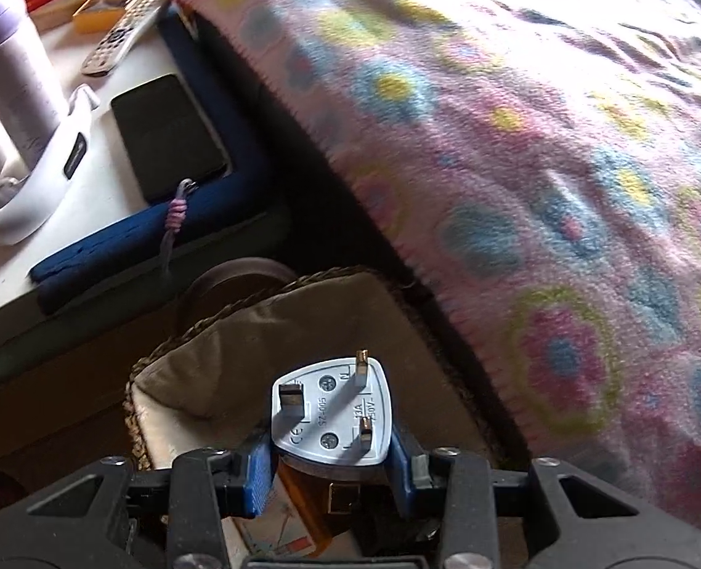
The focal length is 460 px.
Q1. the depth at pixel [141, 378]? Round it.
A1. 25 cm

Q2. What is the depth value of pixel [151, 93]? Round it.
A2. 38 cm

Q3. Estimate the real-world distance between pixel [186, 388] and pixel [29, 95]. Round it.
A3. 26 cm

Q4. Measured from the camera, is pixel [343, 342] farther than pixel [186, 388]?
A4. yes

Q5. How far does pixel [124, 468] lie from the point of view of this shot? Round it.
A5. 9 cm

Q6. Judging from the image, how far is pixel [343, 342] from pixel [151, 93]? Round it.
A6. 30 cm

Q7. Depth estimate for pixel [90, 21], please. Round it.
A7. 44 cm

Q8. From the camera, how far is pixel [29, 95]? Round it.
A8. 28 cm

